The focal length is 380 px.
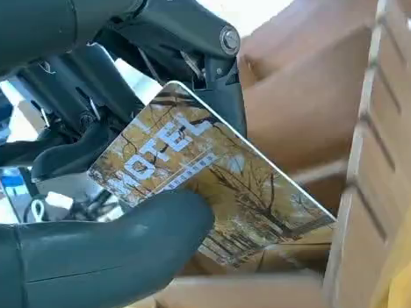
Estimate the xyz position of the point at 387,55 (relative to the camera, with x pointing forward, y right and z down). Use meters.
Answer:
(0.145, 0.069, -0.037)

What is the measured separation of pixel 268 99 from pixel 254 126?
0.023 meters

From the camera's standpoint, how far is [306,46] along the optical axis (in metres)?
0.224

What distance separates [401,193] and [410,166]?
1.5 cm

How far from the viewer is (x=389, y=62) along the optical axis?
5.70 inches

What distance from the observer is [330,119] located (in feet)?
0.642

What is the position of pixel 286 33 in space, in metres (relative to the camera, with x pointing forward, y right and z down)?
(0.228, 0.048, -0.072)

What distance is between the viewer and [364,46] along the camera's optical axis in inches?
6.48

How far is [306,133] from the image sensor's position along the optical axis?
21.0cm

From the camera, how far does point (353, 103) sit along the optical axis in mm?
184

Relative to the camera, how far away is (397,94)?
0.145 m

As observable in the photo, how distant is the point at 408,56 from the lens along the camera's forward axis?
156 millimetres
